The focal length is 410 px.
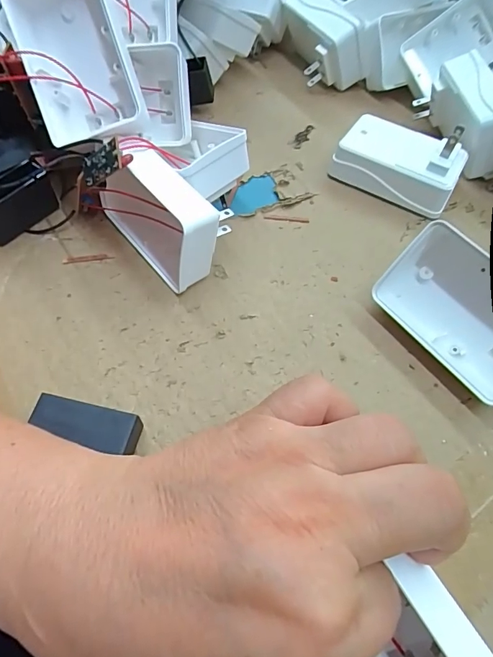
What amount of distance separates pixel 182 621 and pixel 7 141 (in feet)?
1.051

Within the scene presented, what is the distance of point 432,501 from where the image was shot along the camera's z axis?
11.0 centimetres

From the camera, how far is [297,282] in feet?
0.850

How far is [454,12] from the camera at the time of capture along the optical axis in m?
0.340

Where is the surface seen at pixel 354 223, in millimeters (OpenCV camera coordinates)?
(77, -75, 290)

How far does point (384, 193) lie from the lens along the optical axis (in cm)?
30.1

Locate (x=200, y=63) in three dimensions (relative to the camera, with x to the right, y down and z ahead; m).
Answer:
(-0.036, -0.206, 0.318)

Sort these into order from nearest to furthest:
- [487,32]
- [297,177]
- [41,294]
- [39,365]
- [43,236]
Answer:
[39,365] → [41,294] → [43,236] → [297,177] → [487,32]

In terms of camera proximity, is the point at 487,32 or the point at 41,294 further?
the point at 487,32

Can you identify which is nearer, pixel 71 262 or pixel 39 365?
pixel 39 365

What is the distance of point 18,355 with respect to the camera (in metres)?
0.221

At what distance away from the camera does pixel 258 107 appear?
35.9cm

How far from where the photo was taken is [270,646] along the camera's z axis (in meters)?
0.092

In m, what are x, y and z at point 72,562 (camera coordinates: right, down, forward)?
(-0.046, 0.061, 0.107)

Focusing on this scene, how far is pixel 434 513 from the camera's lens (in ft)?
0.357

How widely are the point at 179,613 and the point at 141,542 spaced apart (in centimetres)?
2.0

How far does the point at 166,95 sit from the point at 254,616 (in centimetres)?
28.9

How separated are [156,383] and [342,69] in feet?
1.059

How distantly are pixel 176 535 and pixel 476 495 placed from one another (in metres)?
0.159

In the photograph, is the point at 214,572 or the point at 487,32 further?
the point at 487,32

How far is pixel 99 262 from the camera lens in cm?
25.8

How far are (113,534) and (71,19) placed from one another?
277mm

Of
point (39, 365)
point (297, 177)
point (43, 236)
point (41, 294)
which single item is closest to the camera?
point (39, 365)
